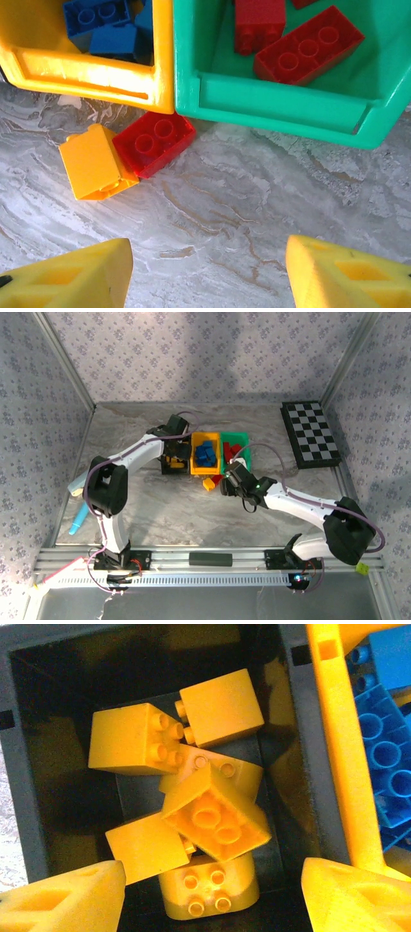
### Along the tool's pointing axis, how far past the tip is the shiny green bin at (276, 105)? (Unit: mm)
67 mm more.

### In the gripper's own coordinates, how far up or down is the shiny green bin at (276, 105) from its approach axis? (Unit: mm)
Jog 37 mm up.

